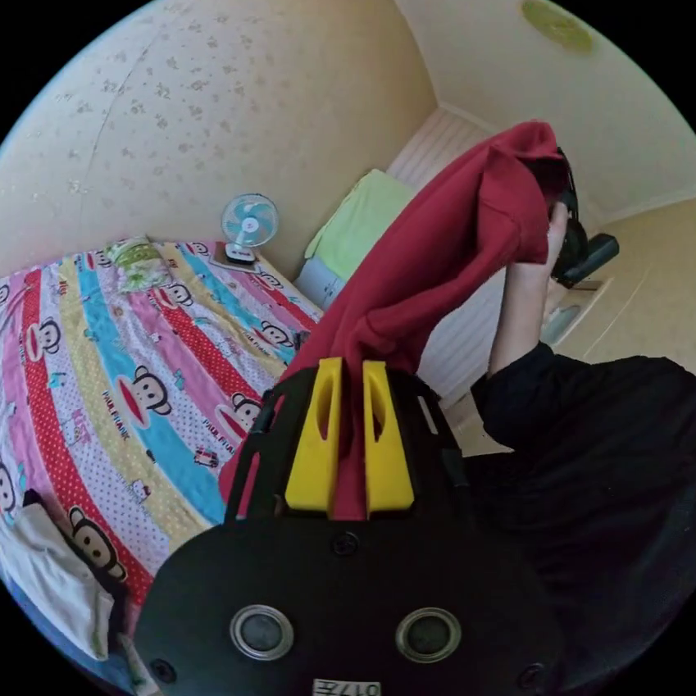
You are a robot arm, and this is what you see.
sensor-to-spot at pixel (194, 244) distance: 121.5 cm
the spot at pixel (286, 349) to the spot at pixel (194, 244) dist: 98.7 cm
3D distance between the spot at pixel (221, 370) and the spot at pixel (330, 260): 172.1 cm
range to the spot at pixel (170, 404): 57.1 cm
